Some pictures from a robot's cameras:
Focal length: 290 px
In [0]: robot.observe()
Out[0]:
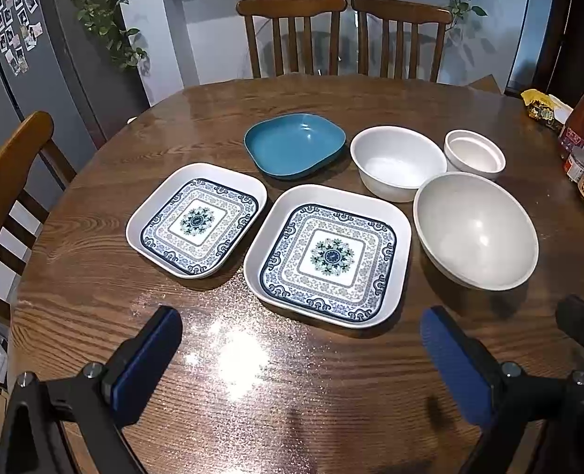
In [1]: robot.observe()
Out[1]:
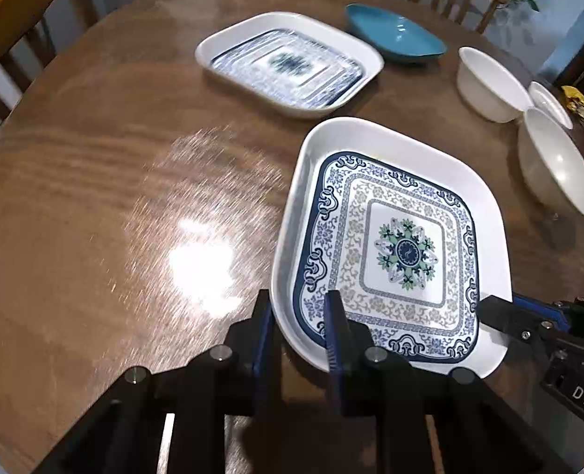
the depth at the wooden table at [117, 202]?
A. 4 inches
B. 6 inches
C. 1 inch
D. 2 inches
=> B
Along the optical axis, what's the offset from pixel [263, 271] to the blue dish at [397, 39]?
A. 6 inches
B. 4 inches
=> A
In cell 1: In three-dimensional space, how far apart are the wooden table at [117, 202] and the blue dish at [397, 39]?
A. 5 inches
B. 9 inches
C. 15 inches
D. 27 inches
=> C
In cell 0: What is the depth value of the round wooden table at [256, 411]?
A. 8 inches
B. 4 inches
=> A
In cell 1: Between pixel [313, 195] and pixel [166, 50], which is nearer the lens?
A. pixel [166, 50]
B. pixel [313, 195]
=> B
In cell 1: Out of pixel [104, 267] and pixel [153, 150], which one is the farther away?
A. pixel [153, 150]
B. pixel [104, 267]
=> A
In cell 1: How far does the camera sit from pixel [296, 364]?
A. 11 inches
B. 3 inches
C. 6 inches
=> C
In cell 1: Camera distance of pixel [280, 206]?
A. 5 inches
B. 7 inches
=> B
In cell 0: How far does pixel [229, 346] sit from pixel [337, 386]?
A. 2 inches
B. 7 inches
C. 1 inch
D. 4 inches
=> D
